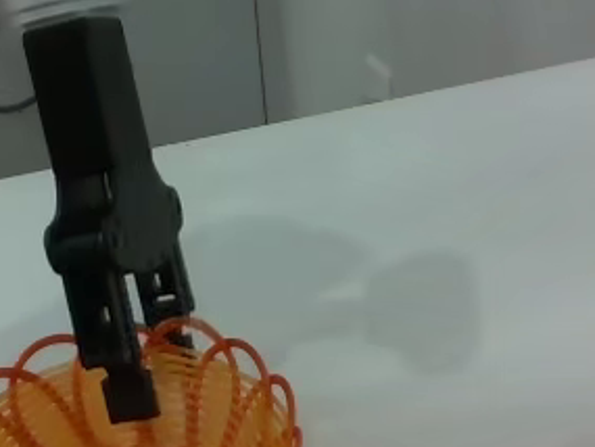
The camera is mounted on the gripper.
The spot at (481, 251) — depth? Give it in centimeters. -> About 65.9 centimeters.
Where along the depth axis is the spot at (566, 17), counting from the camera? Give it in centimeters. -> About 111.7 centimeters.
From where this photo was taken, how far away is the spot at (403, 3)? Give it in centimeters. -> About 150.9 centimeters.
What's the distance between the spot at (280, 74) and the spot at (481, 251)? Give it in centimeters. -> About 149.5 centimeters.
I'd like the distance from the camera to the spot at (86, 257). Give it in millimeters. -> About 420 millimeters.
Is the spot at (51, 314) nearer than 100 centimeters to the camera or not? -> Yes.
